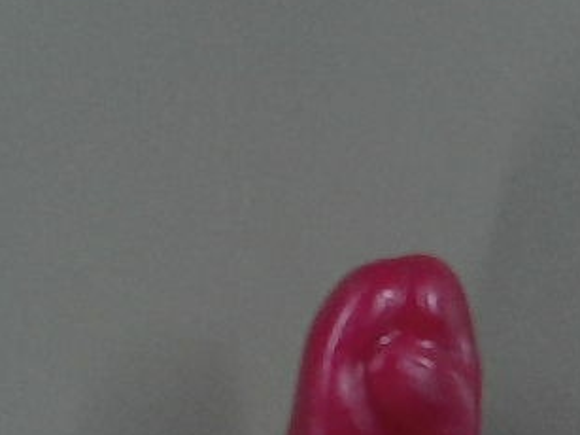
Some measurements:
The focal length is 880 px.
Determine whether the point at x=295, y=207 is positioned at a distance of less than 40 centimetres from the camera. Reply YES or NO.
YES
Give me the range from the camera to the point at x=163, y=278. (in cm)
About 19.9 centimetres
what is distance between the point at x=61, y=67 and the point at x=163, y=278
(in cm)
About 5.3 centimetres
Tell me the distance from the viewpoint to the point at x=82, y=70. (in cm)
About 20.0 centimetres
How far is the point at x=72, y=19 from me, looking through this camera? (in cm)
About 20.0 centimetres
